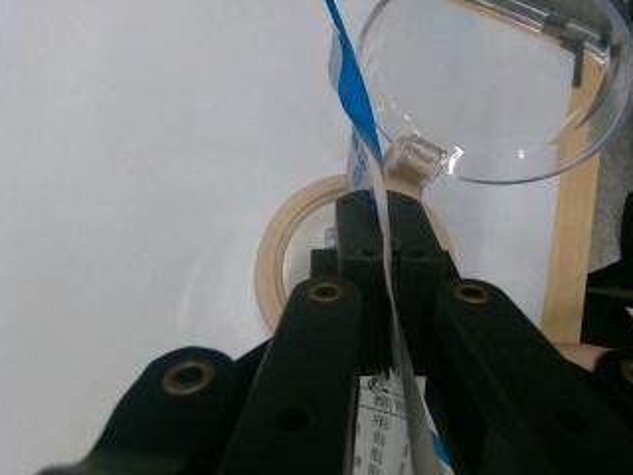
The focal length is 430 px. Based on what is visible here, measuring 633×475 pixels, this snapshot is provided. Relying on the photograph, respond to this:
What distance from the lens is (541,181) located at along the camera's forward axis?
11.69 inches

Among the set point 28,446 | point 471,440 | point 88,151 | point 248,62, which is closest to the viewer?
point 471,440

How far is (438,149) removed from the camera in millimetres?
160

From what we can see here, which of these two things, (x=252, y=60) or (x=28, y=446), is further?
(x=252, y=60)

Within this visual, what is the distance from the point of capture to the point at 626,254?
0.342 metres

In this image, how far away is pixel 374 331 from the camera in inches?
3.47

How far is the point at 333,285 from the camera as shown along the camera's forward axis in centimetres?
8.2

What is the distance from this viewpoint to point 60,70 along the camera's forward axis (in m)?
0.257

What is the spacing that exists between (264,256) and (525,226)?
0.677 feet

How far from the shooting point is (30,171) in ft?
0.797

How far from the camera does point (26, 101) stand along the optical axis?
0.250 meters

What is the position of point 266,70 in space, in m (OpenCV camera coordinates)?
(-0.032, -0.107, 0.276)

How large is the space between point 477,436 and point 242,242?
8.06 inches

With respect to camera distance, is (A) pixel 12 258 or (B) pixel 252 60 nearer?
(A) pixel 12 258

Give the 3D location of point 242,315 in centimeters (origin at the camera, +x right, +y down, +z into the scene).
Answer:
(-4.1, 4.4, 24.4)

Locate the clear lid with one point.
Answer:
(509,94)

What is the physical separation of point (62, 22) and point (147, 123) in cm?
7.9

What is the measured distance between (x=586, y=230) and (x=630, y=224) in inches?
3.25
